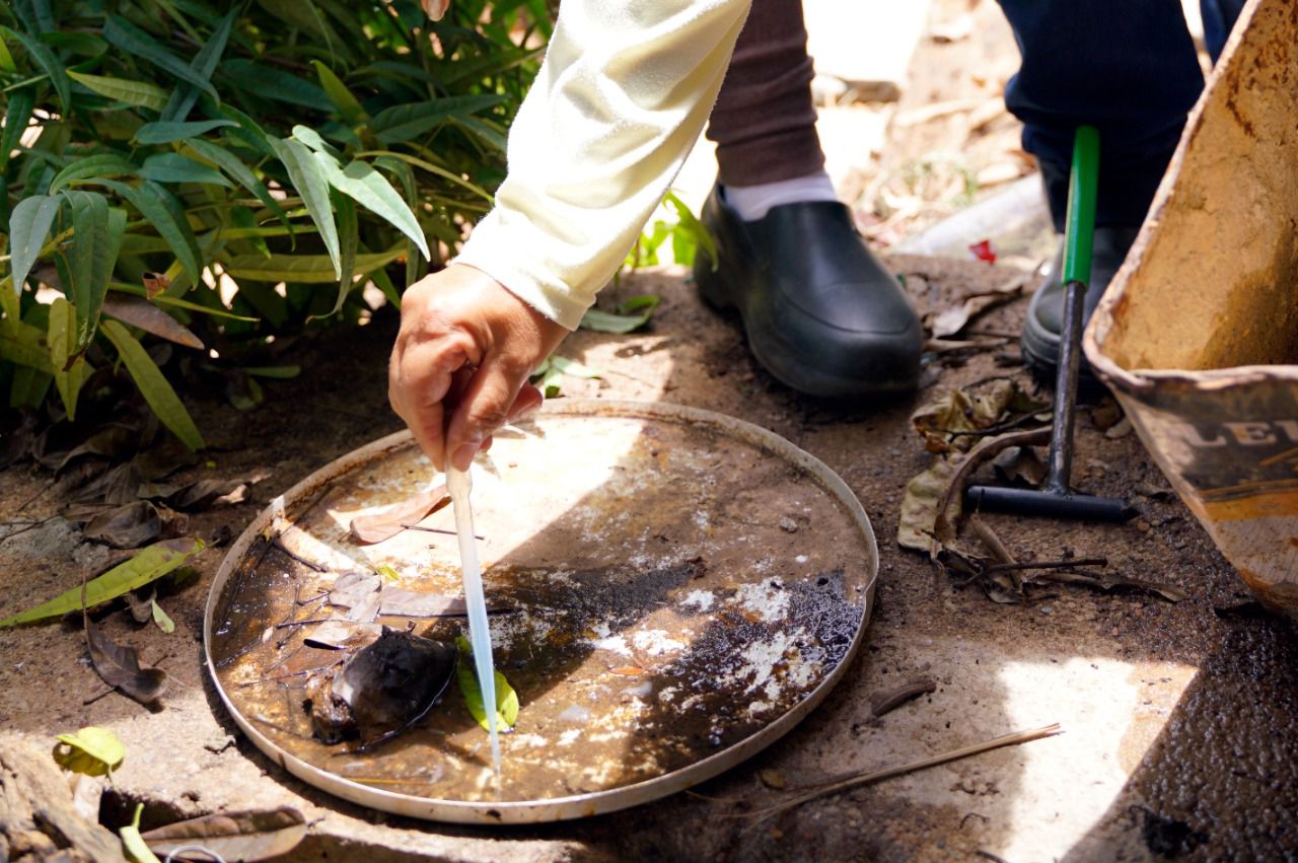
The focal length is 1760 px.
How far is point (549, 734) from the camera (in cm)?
104.5
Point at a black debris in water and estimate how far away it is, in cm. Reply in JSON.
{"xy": [380, 688], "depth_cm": 104.4}
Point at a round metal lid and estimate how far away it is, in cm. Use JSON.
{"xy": [583, 597], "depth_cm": 116.1}
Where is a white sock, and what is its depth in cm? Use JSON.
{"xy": [778, 195], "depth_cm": 150.7}
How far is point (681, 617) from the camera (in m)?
1.135
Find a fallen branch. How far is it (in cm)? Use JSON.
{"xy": [904, 770], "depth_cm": 102.2}
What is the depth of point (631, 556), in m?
1.203
